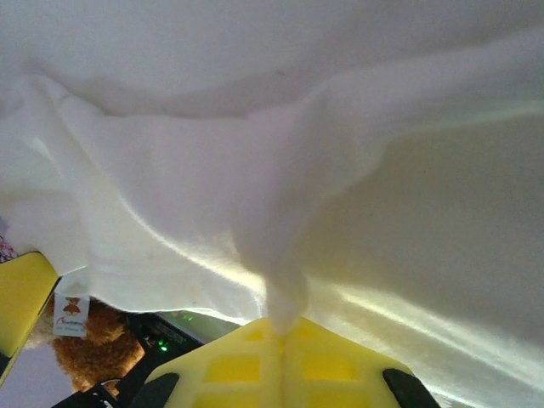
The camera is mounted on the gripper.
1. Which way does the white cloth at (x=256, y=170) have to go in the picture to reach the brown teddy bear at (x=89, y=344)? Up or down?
down
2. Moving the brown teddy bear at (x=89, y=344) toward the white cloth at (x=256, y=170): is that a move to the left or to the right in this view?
right
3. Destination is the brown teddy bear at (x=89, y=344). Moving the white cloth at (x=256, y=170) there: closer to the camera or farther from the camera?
farther
